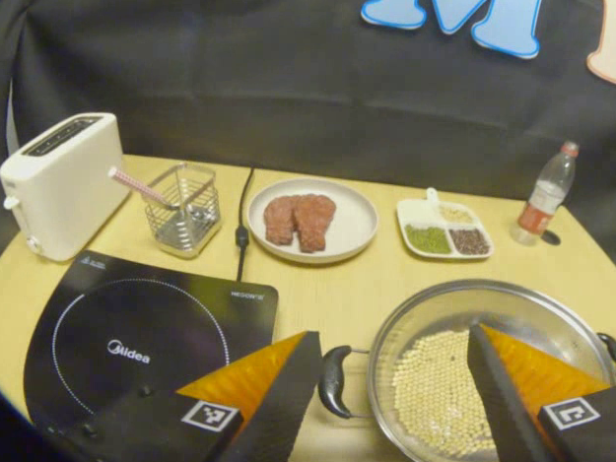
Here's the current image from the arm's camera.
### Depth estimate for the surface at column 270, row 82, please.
0.535 m

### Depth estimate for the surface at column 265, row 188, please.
0.569 m

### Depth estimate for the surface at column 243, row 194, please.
0.590 m

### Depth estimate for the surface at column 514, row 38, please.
0.392 m

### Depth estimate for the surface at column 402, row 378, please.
0.296 m

